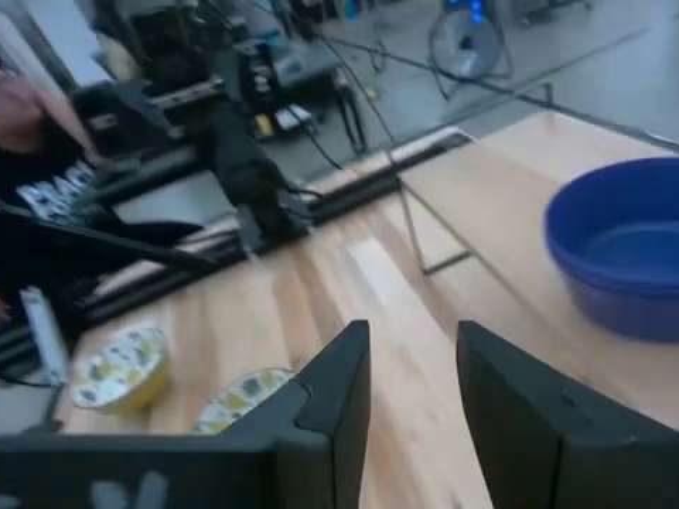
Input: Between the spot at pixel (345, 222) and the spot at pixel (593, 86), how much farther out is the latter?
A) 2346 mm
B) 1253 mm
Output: A
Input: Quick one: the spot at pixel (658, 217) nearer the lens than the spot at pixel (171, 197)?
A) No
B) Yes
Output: B
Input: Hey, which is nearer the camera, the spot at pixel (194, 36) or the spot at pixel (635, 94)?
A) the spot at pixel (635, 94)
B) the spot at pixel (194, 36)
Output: B
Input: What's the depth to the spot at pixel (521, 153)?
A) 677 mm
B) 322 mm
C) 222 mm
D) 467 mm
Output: D
